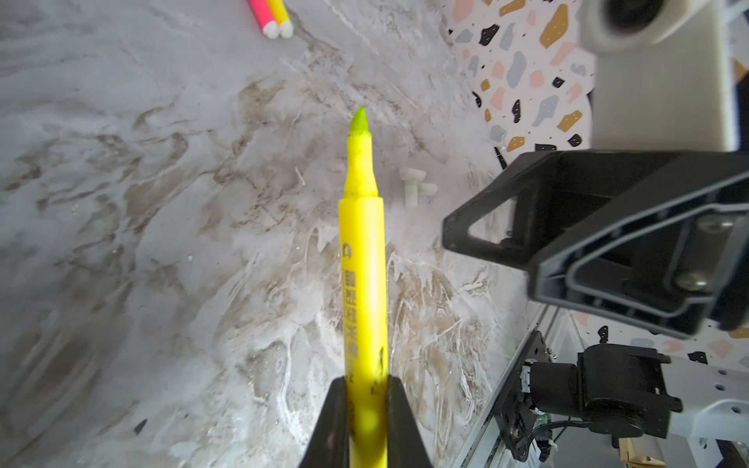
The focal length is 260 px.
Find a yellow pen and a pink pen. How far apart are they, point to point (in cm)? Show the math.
Yellow pen: at (360, 207), depth ≈ 8.2 cm
Pink pen: at (271, 23), depth ≈ 24.9 cm
Gap across the image ≈ 20.6 cm
Depth gap = 24.9 − 8.2 = 16.7 cm
Distance = √(gap across the image² + depth gap²) = √(20.6² + 16.7²) = 26.5 cm
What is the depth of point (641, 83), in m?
0.117
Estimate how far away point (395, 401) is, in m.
0.079
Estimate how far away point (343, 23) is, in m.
0.342
